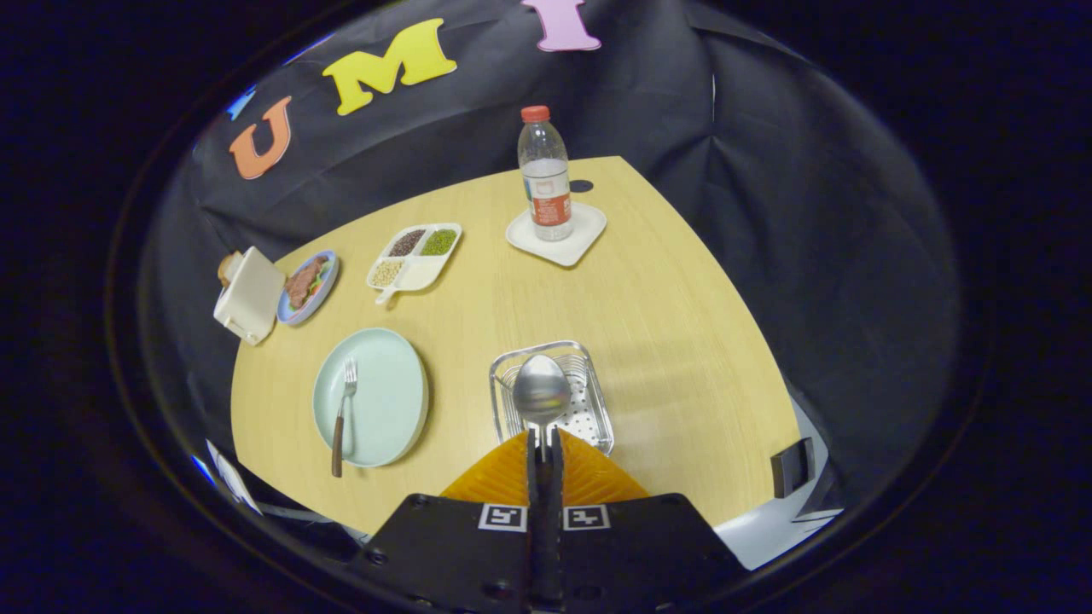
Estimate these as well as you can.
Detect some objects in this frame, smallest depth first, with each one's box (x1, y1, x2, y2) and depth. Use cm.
1. metal wire basket: [490, 340, 614, 455]; 24.9 cm
2. light green plate: [312, 328, 428, 467]; 26.4 cm
3. clear plastic bottle: [517, 106, 572, 241]; 27.9 cm
4. white divided tray: [367, 223, 462, 304]; 39.0 cm
5. white square plate: [506, 201, 607, 267]; 42.2 cm

